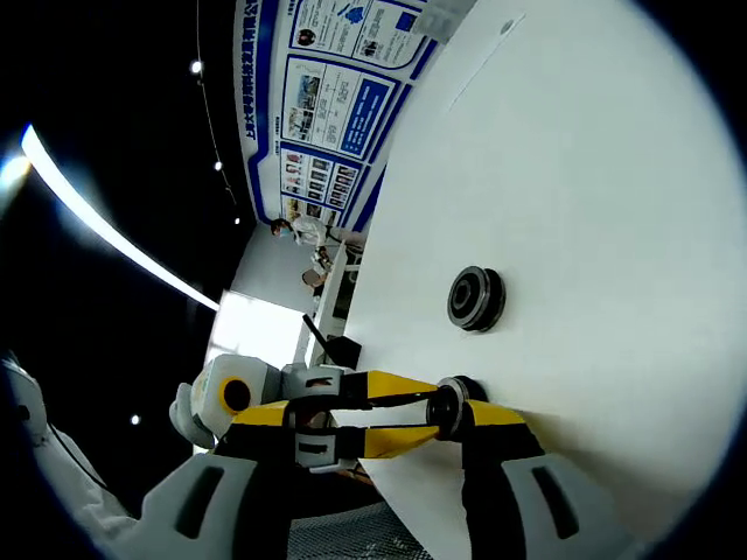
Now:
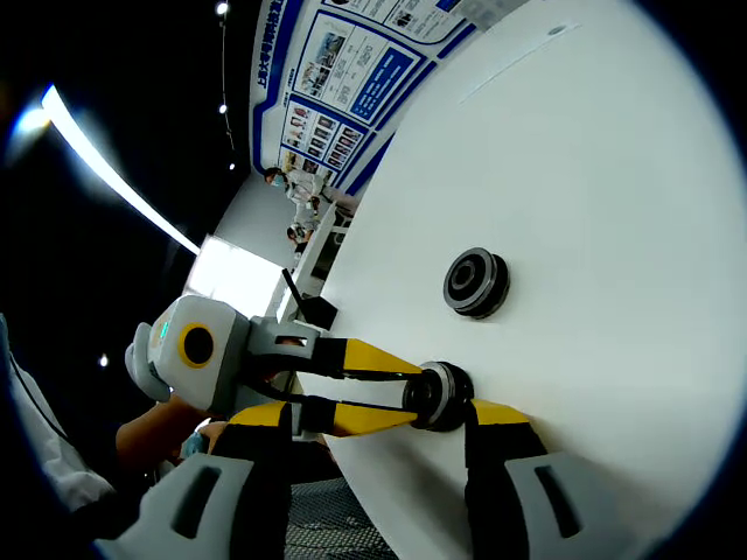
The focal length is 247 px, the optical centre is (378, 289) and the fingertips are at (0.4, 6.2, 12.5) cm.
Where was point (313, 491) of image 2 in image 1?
[356, 517]
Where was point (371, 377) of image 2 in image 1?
[395, 402]
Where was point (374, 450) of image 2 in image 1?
[409, 470]
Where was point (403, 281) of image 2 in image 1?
[414, 309]
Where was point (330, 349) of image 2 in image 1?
[354, 383]
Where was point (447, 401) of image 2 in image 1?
[463, 411]
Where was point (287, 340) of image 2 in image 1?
[316, 382]
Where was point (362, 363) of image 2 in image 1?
[383, 390]
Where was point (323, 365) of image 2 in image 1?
[351, 399]
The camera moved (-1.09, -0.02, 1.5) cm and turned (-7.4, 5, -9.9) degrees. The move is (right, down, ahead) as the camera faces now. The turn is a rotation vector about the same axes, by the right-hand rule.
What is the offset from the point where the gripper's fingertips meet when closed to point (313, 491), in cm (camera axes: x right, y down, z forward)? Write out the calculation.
Match in image 1: (356, 517)
Lens distortion: too large to triangulate
Depth ~ 17.1 cm
Right of the camera ~ -6.2 cm
Down from the camera ~ 19.4 cm
Offset = (right, down, depth) - fingertips = (-6.2, 19.4, 17.1) - (0.4, 6.2, 12.5) = (-6.6, 13.2, 4.6) cm
Between the fingers? no
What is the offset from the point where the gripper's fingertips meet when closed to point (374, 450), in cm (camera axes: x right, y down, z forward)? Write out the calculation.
Match in image 1: (409, 470)
Lens distortion: too large to triangulate
Depth ~ 17.3 cm
Right of the camera ~ -0.4 cm
Down from the camera ~ 13.4 cm
Offset = (right, down, depth) - fingertips = (-0.4, 13.4, 17.3) - (0.4, 6.2, 12.5) = (-0.8, 7.2, 4.8) cm
Between the fingers? no
